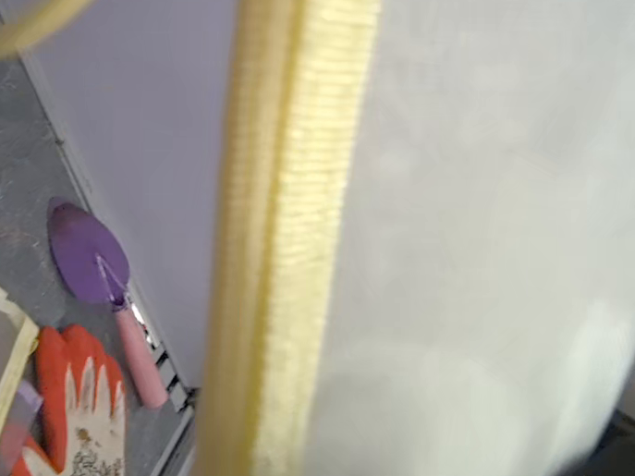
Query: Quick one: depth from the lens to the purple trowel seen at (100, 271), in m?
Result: roughly 0.542 m
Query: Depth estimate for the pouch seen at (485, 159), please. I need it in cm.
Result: roughly 8.8 cm
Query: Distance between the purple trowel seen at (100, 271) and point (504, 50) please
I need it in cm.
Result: roughly 51.2 cm
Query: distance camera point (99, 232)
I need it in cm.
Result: roughly 55.5 cm
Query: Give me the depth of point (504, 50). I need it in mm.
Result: roughly 83 mm
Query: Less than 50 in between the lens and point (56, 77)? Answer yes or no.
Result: yes
